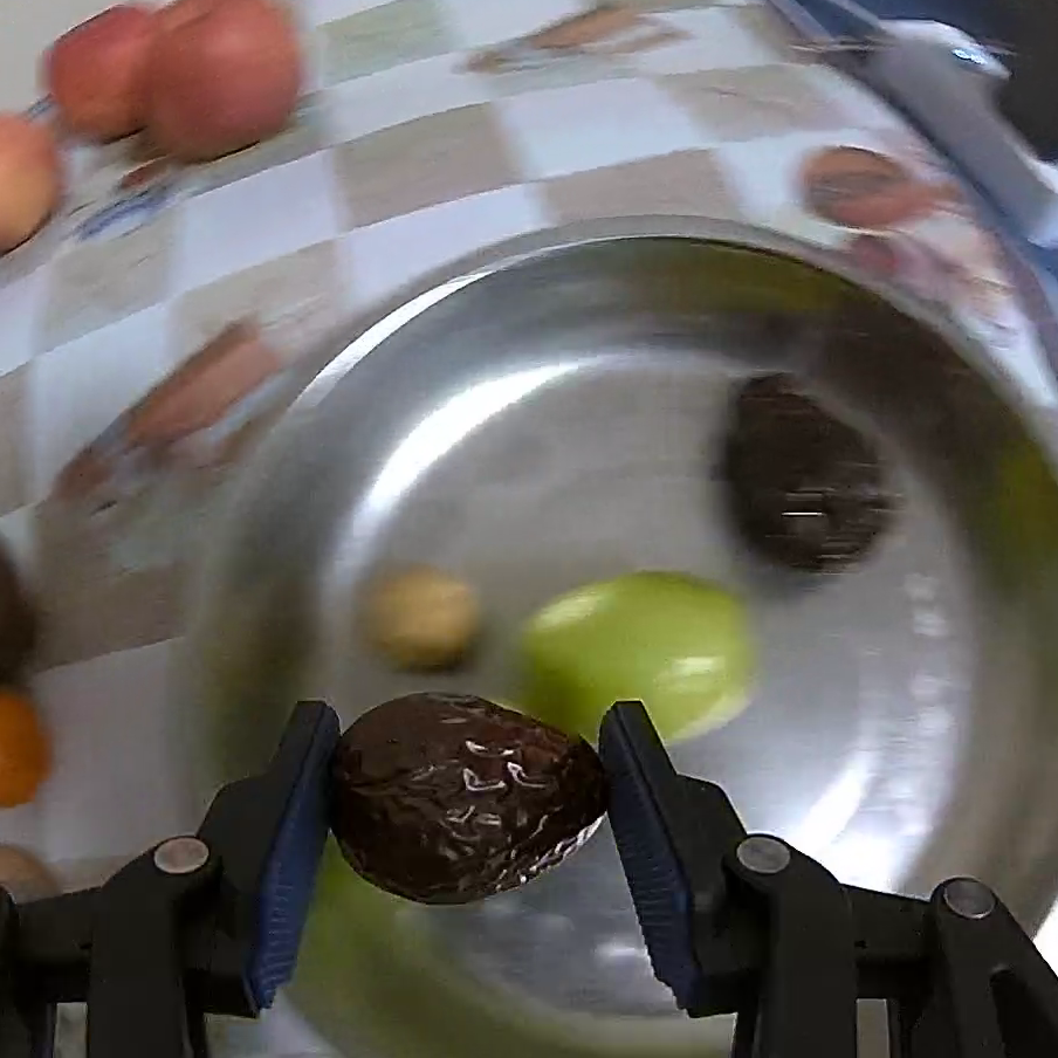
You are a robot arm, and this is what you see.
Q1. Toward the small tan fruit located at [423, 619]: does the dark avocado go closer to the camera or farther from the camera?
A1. Farther.

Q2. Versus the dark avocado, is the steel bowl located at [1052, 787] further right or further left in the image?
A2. Right.

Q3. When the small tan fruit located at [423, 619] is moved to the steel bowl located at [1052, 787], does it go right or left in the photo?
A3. Right.

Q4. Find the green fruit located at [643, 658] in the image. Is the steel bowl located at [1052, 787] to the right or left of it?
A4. Right.

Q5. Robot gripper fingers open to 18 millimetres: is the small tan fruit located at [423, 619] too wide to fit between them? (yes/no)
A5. Yes.

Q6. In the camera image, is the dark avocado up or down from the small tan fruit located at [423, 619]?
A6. Down.

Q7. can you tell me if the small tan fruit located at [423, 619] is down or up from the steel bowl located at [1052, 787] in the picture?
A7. Up.

